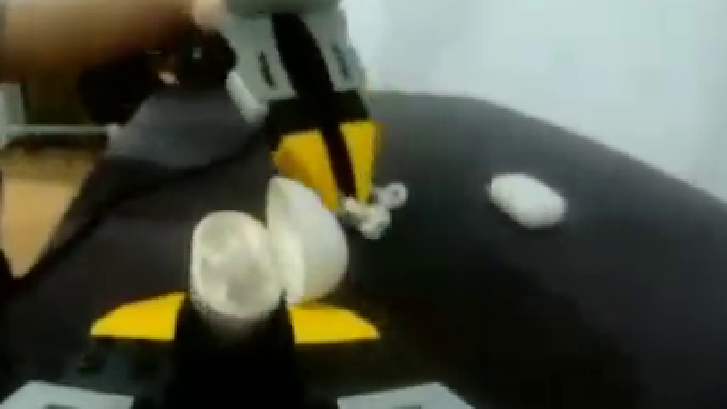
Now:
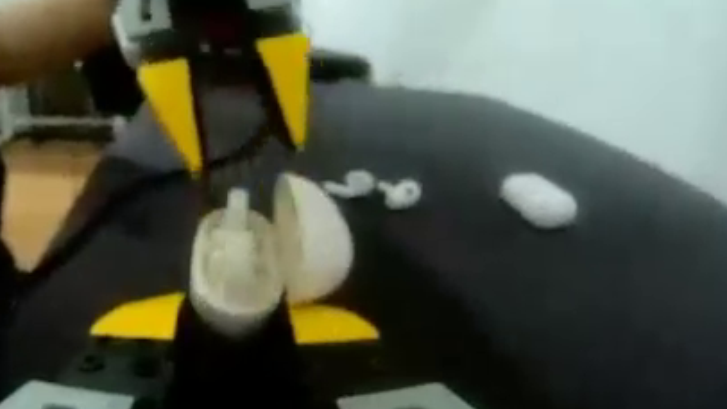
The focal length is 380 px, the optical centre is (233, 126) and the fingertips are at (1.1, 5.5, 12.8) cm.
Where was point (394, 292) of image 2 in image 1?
[388, 292]
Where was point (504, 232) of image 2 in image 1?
[494, 232]
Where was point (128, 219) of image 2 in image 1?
[123, 222]
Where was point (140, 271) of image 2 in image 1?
[136, 271]
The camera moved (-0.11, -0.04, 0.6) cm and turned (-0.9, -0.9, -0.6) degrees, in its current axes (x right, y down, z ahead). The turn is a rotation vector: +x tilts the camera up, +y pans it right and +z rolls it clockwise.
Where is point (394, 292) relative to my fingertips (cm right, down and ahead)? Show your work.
Same point in image 1: (388, 292)
Lens distortion: too large to triangulate
Depth ≈ 13.8 cm
Right of the camera ≈ 6.7 cm
Down from the camera ≈ 6.9 cm
From the fingertips = (right, down, depth) − fingertips = (6.7, 6.9, 13.8) − (1.1, 5.5, 12.8) = (5.6, 1.4, 1.0) cm
Between the fingers? no
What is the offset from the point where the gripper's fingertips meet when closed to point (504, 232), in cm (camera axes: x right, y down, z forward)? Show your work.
Same point in image 1: (494, 232)
Lens distortion: too large to triangulate
Depth ≈ 17.7 cm
Right of the camera ≈ 16.1 cm
Down from the camera ≈ 6.2 cm
From the fingertips = (right, down, depth) − fingertips = (16.1, 6.2, 17.7) − (1.1, 5.5, 12.8) = (15.0, 0.7, 4.9) cm
Between the fingers? no
